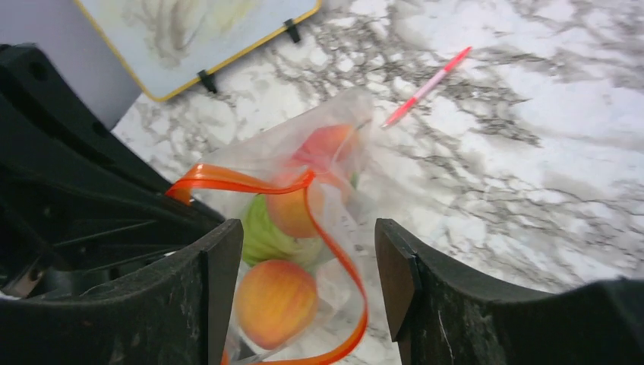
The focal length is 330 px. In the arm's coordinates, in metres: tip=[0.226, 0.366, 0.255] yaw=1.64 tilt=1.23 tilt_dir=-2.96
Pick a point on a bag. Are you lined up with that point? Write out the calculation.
Bag: at (301, 313)
Spot straight below the gripper: (381, 268)
Gap right in the picture ≈ -0.055 m
Gap up in the picture ≈ -0.042 m
Picture right, in the arm's axes = (cos(yaw), sin(yaw)) = (cos(1.64), sin(1.64)) = (-0.069, 0.998)
Picture up, in the arm's axes = (-sin(yaw), cos(yaw)) = (-0.998, -0.069)
Move = gap right × picture right + gap up × picture up = -0.055 × (-0.069, 0.998) + (-0.042) × (-0.998, -0.069) = (0.046, -0.052) m
Target = tip + move = (0.226, 0.366) + (0.046, -0.052) = (0.272, 0.314) m
Distance to move = √(0.046² + (-0.052)²) = 0.069 m
Lined up (within 0.02 m)? 0.069 ≥ 0.02, so no
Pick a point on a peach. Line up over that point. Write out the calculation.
Peach: at (276, 296)
Spot straight below the gripper: (381, 268)
Gap right in the picture ≈ -0.072 m
Gap up in the picture ≈ -0.028 m
Picture right, in the arm's axes = (cos(yaw), sin(yaw)) = (cos(1.64), sin(1.64)) = (-0.069, 0.998)
Picture up, in the arm's axes = (-sin(yaw), cos(yaw)) = (-0.998, -0.069)
Move = gap right × picture right + gap up × picture up = -0.072 × (-0.069, 0.998) + (-0.028) × (-0.998, -0.069) = (0.033, -0.070) m
Target = tip + move = (0.226, 0.366) + (0.033, -0.070) = (0.259, 0.296) m
Distance to move = √(0.033² + (-0.070)²) = 0.077 m
Already lined up (within 0.02 m)? 0.077 ≥ 0.02, so no
